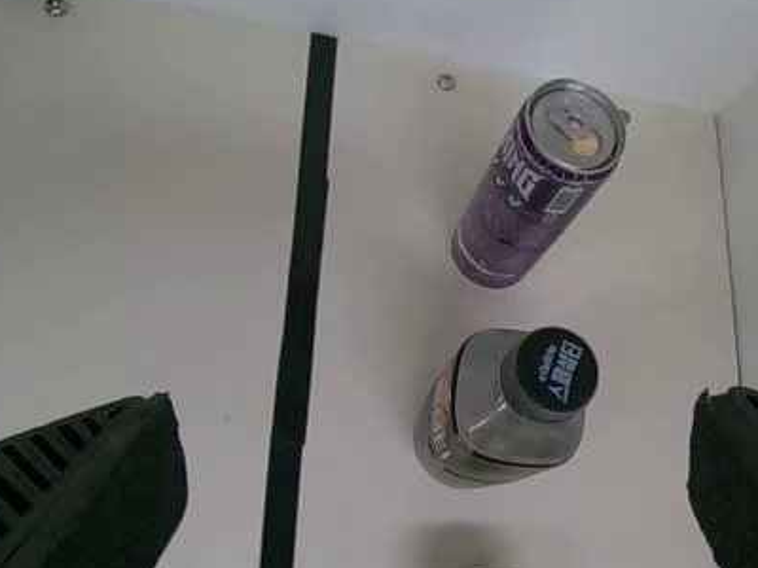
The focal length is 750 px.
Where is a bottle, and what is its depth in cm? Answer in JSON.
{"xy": [503, 413], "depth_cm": 33.5}
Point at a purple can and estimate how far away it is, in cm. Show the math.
Location: (561, 146)
Edge pixels: (493, 162), (579, 210)
Size in pixels = sqrt((579 - 493)^2 + (210 - 162)^2) = 98 px
True size ≈ 5.3 cm
Distance from the camera = focal length * true size / size in pixels = 750 * 5.3 / 98 = 40.6 cm
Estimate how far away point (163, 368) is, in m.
0.429
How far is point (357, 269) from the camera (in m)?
0.480
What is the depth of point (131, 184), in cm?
45.4
